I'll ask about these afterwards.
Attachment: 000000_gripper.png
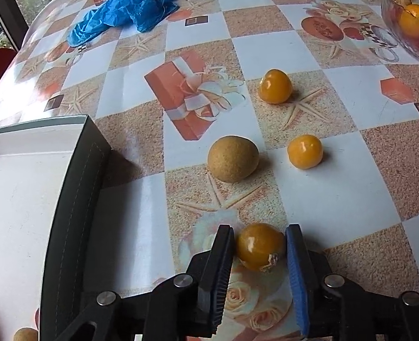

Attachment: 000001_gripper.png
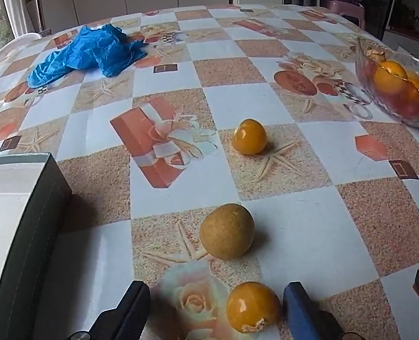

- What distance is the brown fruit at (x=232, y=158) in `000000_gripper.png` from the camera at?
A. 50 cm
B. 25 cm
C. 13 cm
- C. 13 cm
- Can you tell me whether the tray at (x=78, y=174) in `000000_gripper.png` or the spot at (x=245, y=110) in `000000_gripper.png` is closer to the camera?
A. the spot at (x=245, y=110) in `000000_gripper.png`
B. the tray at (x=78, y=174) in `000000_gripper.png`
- B. the tray at (x=78, y=174) in `000000_gripper.png`
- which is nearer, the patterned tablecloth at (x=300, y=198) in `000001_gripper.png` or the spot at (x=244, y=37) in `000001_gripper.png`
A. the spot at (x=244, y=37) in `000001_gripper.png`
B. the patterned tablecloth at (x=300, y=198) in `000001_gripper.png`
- B. the patterned tablecloth at (x=300, y=198) in `000001_gripper.png`
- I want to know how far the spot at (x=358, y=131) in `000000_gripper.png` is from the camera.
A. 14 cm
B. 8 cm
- A. 14 cm
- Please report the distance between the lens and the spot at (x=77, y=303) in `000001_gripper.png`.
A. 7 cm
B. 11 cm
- B. 11 cm
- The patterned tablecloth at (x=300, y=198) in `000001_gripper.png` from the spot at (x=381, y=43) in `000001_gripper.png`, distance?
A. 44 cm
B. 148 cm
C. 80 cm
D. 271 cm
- A. 44 cm
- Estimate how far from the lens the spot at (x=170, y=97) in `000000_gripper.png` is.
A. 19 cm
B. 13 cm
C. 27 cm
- A. 19 cm
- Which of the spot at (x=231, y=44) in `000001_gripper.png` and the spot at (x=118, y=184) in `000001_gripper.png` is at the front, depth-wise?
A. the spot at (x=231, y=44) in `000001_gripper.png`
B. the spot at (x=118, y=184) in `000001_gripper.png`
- B. the spot at (x=118, y=184) in `000001_gripper.png`
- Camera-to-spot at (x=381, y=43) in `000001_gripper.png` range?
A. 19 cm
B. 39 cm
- B. 39 cm
